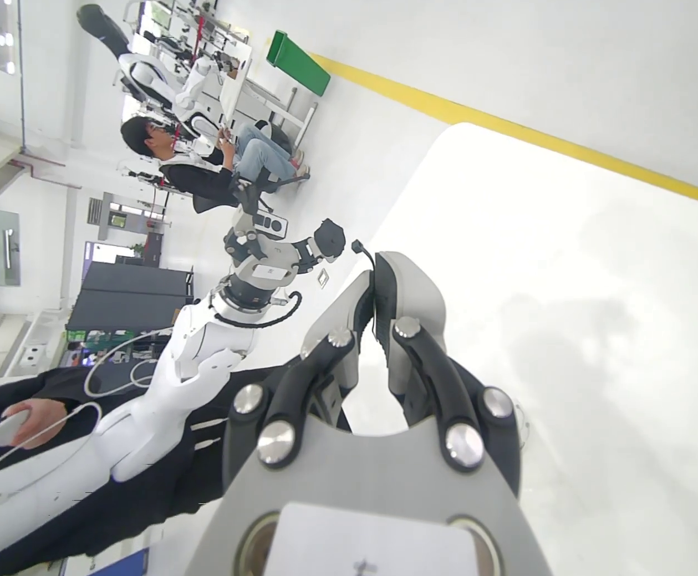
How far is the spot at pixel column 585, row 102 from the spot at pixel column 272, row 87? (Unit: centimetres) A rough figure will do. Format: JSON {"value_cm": 343}
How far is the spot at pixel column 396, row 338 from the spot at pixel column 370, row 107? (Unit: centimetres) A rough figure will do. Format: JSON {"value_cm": 203}
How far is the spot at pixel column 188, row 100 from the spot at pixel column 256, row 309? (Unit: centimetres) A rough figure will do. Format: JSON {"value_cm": 263}
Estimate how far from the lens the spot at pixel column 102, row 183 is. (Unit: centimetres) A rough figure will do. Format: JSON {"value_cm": 531}
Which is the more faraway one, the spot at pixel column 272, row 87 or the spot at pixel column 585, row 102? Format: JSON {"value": "spot at pixel column 272, row 87"}
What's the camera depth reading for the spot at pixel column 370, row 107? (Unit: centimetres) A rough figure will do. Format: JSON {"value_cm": 164}
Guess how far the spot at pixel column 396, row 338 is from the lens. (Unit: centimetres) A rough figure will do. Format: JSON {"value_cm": 9}
